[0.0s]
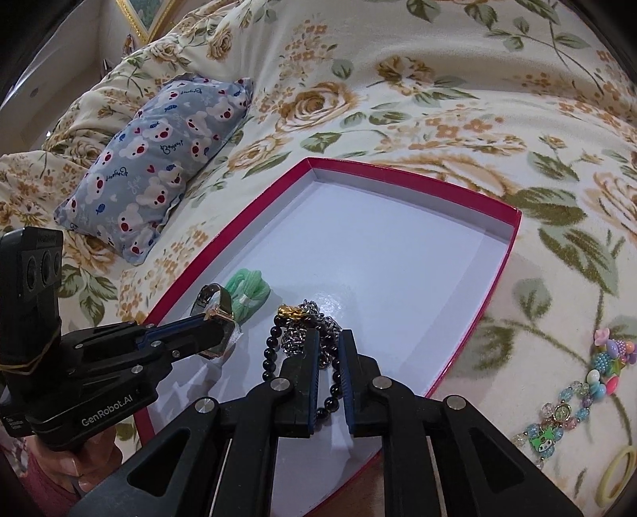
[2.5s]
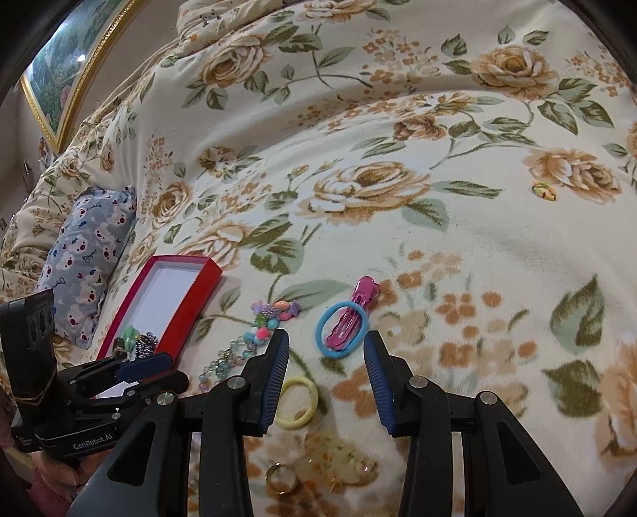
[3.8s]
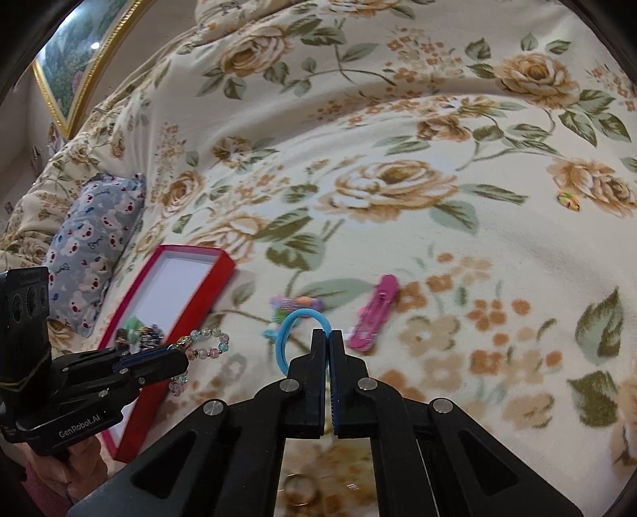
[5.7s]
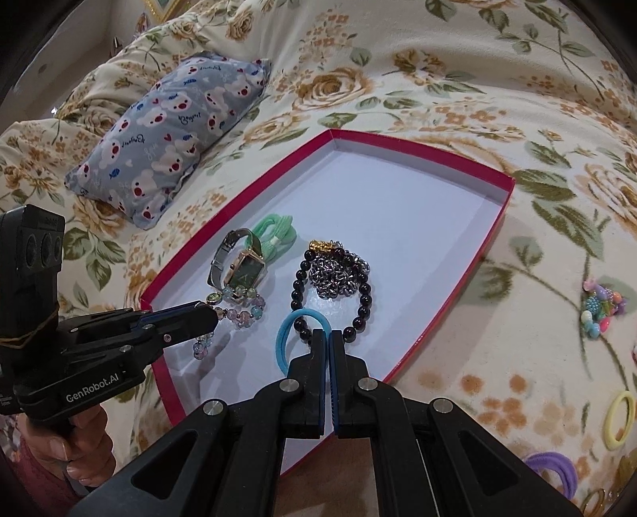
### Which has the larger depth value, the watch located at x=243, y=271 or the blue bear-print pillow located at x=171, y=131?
the blue bear-print pillow

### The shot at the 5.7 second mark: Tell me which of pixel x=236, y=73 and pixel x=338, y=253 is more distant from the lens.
pixel x=236, y=73

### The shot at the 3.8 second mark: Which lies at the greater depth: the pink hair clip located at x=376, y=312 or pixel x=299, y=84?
pixel x=299, y=84

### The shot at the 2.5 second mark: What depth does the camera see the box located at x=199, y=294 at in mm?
256 mm

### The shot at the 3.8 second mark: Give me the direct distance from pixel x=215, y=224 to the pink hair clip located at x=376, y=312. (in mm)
336 mm

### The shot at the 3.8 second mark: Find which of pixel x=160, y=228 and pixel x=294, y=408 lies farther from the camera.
pixel x=160, y=228

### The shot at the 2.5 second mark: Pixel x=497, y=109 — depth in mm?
260 mm

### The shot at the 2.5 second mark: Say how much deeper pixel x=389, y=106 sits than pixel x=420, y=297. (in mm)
191 mm

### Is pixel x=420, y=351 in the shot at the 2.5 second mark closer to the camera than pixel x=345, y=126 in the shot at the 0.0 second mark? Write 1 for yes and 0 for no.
1

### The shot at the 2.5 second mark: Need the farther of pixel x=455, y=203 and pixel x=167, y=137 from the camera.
pixel x=167, y=137

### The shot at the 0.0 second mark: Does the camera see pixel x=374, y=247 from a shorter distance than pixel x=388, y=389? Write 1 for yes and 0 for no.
0

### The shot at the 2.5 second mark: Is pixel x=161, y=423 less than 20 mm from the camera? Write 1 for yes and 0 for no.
0

